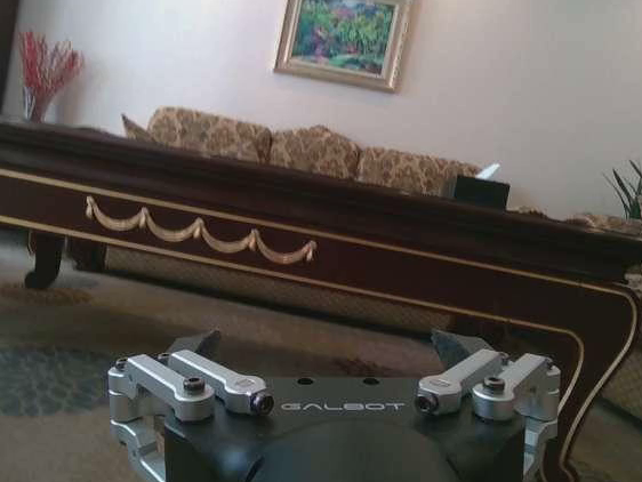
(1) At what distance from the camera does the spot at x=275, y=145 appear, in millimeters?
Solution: 2663 millimeters
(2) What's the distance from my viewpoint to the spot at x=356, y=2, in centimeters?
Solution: 288 centimeters
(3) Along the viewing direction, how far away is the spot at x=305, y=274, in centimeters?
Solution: 85 centimeters
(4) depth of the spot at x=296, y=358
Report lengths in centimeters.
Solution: 140 centimeters
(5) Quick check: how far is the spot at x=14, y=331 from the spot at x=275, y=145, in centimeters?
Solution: 181 centimeters
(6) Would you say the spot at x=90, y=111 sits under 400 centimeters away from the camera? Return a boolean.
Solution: true
